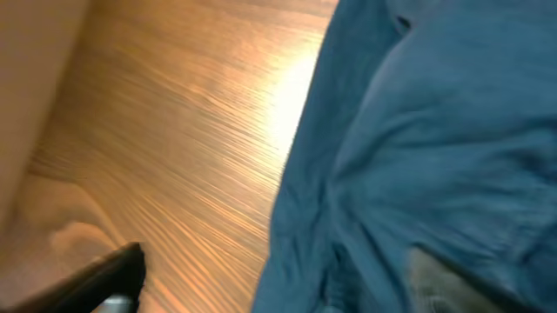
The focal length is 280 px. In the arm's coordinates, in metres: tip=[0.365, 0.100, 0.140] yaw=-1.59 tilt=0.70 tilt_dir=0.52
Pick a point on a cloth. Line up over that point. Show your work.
Cloth: pixel (420, 169)
Where the gripper would land: (348, 219)
Gap right in the image ≈ 0.055 m
Gap up in the image ≈ 0.040 m
Image right, in the arm's axes = (cos(yaw), sin(yaw)) = (cos(-1.59), sin(-1.59)) = (-0.019, -1.000)
Image up, in the arm's axes = (-sin(yaw), cos(yaw)) = (1.000, -0.019)
Move = gap right × image right + gap up × image up = 0.055 × (-0.019, -1.000) + 0.040 × (1.000, -0.019) = (0.039, -0.056) m
Target = tip + move = (0.365, 0.100) + (0.039, -0.056) = (0.404, 0.044) m
Distance to move = √(0.039² + (-0.056)²) = 0.068 m
Lined up before moving (within 0.02 m)? 0.068 ≥ 0.02, so no
